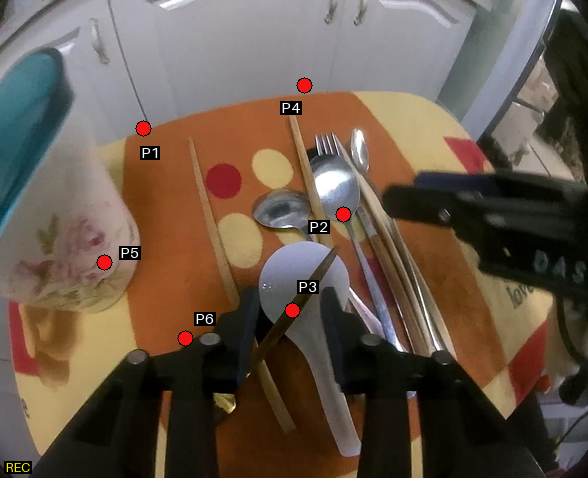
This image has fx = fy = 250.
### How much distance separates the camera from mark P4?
508 millimetres

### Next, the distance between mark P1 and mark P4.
397 millimetres

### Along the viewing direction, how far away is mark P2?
175 millimetres

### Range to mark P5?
107 millimetres

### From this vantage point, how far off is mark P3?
132 millimetres

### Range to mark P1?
451 millimetres

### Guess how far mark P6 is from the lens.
132 millimetres

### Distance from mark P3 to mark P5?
111 millimetres

